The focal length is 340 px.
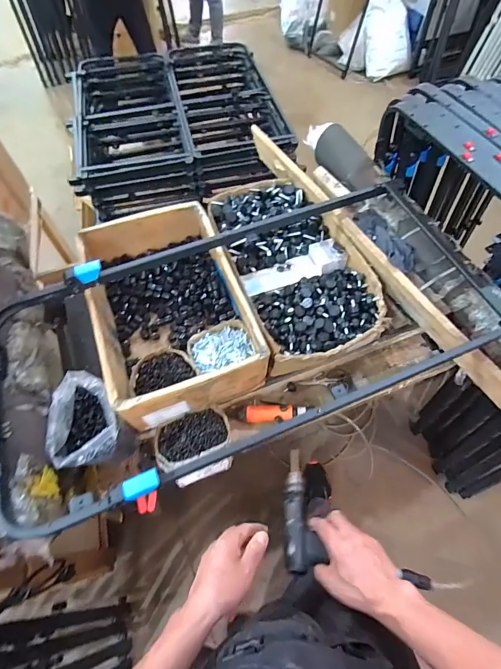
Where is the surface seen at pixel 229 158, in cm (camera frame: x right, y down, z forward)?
(-10.3, -84.7, 165.0)

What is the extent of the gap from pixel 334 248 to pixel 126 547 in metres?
1.289

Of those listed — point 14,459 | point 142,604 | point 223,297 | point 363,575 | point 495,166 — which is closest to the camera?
point 363,575

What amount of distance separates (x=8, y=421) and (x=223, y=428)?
42.5 centimetres

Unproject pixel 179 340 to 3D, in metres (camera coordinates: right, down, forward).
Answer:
(-0.197, 0.016, 0.943)

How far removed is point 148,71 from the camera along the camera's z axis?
2152mm

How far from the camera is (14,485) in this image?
0.602 metres

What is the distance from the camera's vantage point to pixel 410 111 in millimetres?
826

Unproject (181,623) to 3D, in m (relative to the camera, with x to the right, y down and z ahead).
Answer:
(-0.087, 0.364, 0.432)

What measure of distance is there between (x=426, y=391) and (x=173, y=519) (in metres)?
1.221

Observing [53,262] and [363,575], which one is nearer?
[363,575]

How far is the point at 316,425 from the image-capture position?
4.777 feet

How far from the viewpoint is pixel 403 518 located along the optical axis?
1.364m

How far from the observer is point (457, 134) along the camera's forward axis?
777mm

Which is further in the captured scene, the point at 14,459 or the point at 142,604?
the point at 142,604

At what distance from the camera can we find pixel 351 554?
0.512 metres

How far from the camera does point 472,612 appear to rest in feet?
4.258

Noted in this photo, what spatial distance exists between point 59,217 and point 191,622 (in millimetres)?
2006

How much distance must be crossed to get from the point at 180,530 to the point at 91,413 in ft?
2.665

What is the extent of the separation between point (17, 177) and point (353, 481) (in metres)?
1.667

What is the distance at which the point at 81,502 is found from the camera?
56.3 centimetres

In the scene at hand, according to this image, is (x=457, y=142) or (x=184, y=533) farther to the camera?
(x=184, y=533)

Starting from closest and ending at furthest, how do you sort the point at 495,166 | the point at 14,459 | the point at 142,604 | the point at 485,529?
the point at 14,459
the point at 495,166
the point at 142,604
the point at 485,529
